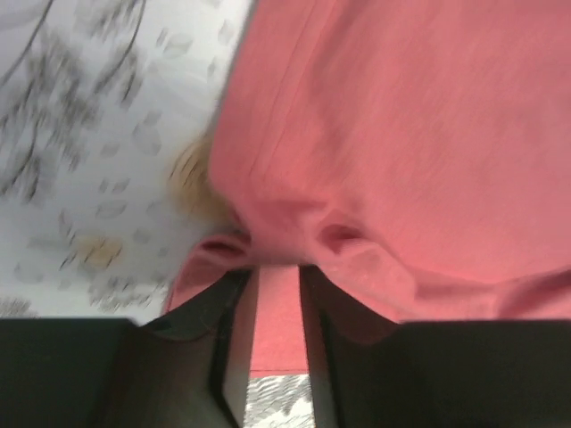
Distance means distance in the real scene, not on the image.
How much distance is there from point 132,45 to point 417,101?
0.338ft

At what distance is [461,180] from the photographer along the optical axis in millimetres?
170

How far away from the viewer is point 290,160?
12.9cm

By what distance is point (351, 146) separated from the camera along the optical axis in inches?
5.32

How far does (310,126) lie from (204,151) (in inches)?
1.52

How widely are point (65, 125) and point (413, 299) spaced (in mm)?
198

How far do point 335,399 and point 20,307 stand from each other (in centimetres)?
11.8

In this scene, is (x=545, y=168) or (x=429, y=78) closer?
(x=429, y=78)

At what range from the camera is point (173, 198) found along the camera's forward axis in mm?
121

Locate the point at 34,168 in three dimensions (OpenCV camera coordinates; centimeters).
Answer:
(-7.0, -1.4, 9.9)

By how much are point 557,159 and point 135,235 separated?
21.6 cm

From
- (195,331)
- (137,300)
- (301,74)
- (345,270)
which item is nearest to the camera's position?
(195,331)

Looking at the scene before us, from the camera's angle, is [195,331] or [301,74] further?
[301,74]

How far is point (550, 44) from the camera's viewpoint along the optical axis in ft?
0.466

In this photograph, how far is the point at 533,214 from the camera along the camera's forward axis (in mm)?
212

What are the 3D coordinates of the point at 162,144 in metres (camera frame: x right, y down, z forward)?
(-0.036, -0.023, 0.109)

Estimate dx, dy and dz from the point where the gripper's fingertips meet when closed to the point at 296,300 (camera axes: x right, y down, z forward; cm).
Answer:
(1.0, 2.3, 2.1)

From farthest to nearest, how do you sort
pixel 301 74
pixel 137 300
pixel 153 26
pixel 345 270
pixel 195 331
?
pixel 345 270
pixel 137 300
pixel 301 74
pixel 153 26
pixel 195 331

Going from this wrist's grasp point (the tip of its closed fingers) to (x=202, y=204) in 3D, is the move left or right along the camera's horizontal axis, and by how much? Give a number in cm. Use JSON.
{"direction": "left", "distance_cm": 2.6}

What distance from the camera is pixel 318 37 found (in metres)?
0.108

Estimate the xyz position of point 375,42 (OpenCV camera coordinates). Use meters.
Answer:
(0.032, -0.058, 0.115)

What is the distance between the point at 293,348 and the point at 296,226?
85 mm

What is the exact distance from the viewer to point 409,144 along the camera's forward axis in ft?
0.480

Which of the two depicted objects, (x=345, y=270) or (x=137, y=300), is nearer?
(x=137, y=300)

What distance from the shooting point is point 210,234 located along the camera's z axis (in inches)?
5.30

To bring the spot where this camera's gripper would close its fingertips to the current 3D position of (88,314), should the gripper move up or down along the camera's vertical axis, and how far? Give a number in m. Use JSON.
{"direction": "down", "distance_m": 0.019}

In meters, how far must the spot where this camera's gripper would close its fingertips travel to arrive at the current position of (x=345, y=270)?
0.042
